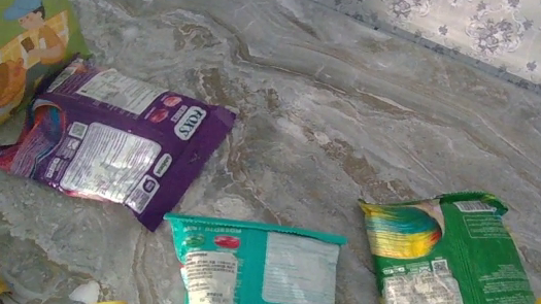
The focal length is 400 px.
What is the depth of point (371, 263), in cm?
33.2
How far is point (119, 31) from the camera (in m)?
0.442
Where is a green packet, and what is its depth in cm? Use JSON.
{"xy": [457, 297], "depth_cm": 29.6}
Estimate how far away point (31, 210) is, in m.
0.315
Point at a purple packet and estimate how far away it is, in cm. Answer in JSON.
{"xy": [106, 135], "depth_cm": 33.1}
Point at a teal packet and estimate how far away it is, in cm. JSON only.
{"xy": [260, 279], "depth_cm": 27.3}
